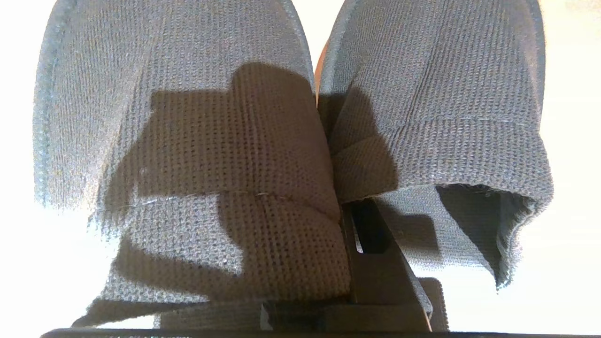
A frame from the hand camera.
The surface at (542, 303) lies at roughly 22.2 centimeters from the camera.
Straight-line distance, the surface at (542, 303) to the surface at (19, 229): 37.6 centimeters.
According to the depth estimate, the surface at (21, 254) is 20.3 centimeters from the camera.
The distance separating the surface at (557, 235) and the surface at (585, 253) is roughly 2.5 centimeters.
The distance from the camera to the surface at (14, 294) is 20.3 centimeters.
